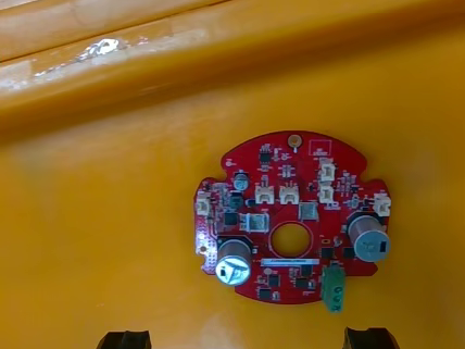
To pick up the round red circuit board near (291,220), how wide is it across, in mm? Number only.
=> 86
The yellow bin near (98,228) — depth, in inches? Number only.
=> 8.3
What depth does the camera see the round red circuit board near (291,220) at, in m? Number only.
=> 0.199
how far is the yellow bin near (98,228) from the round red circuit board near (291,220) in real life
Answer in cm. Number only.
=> 9.5
